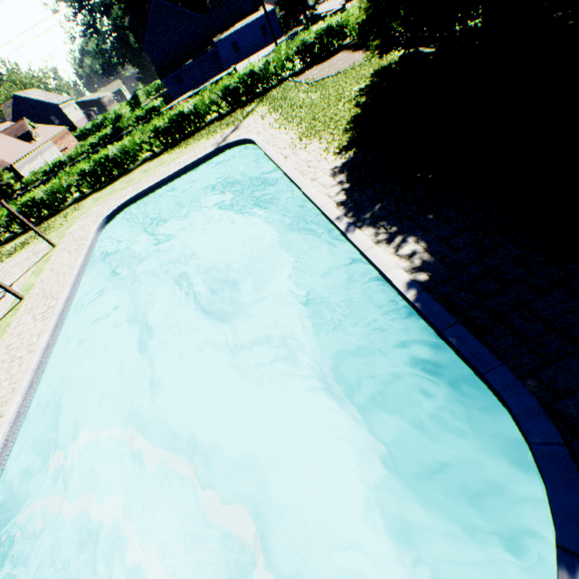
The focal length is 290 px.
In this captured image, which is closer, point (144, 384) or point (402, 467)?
point (402, 467)

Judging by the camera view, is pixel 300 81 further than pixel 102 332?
Yes

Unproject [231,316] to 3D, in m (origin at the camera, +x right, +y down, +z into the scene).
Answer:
(-2.11, 0.97, 10.48)

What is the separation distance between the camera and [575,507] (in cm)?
285

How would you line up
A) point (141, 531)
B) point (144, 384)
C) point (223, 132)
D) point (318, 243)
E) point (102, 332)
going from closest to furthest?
1. point (141, 531)
2. point (144, 384)
3. point (318, 243)
4. point (102, 332)
5. point (223, 132)

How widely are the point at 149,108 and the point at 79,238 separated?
88.4 feet

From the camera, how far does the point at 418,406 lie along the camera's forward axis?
5918 millimetres

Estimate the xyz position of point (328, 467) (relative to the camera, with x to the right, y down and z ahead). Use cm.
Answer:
(79, 357, 582)

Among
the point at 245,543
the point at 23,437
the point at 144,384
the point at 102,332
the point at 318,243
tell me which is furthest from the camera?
the point at 102,332

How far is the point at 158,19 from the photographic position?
144ft

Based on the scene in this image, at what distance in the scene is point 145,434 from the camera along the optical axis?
8297 millimetres

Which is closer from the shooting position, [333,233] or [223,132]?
[333,233]

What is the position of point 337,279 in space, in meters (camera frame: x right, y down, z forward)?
(1.60, -0.34, 9.55)

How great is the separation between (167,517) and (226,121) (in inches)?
869

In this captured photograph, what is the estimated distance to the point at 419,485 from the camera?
505cm

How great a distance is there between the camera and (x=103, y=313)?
12.8 metres

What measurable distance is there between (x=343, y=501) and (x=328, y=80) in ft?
65.9

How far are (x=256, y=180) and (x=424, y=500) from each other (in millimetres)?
17432

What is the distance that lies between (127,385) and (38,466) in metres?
3.01

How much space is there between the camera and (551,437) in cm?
325

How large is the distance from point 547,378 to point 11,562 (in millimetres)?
10556

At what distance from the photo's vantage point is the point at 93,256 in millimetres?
14289

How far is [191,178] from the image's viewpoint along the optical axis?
17547 mm
